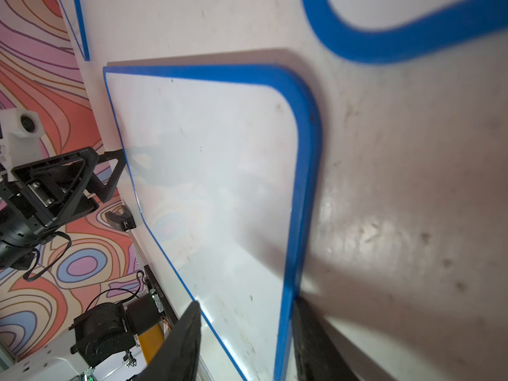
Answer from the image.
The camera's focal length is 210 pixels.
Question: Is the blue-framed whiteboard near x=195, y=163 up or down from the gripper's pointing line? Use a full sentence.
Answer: For pointing at the blue-framed whiteboard near x=195, y=163, the required vertical shift in gripper coordinates is up.

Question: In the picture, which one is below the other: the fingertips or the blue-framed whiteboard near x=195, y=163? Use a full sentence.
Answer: The fingertips appear below the blue-framed whiteboard near x=195, y=163 in the picture.

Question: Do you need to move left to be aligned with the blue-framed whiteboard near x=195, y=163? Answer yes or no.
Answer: Yes

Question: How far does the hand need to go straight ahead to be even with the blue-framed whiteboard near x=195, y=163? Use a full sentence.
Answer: Ignoring sideways offset, the blue-framed whiteboard near x=195, y=163 is ahead of the fingertips along the gripper's axis by 0.057 metres.

